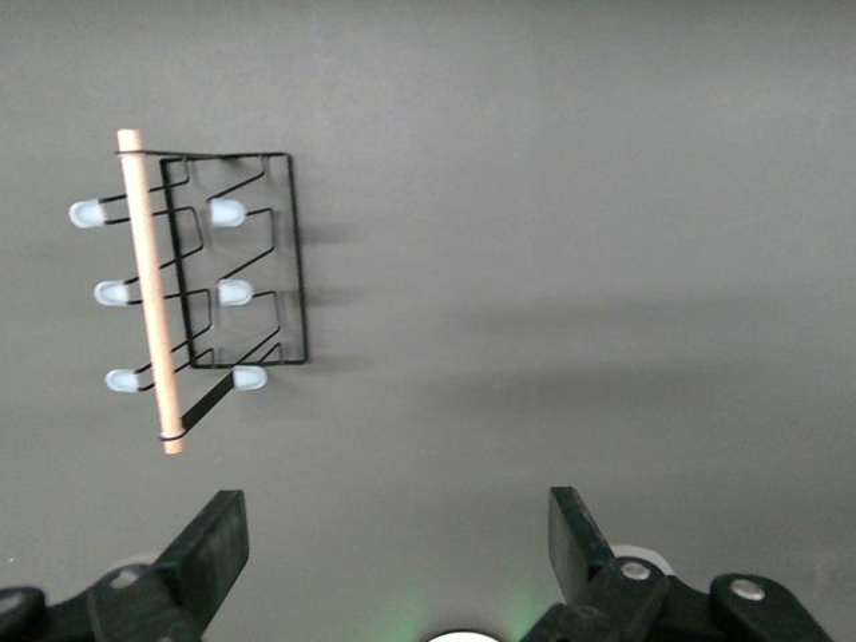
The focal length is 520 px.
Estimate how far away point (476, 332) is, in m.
0.572
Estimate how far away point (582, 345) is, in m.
0.574
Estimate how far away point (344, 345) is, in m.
0.578
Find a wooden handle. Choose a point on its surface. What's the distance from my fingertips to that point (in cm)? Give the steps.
Where the fingertips would meet: pixel (399, 522), depth ≈ 16.4 cm
Wooden handle: pixel (129, 137), depth ≈ 35.7 cm
Forward = object depth - fingertip depth = 35.7 - 16.4 = 19.3 cm
Right of the fingertips ≈ -20.0 cm
Down from the fingertips ≈ -19.4 cm
Total distance = √(forward² + right² + down²) = √(19.3² + (-20.0)² + (-19.4)²) = 33.9 cm
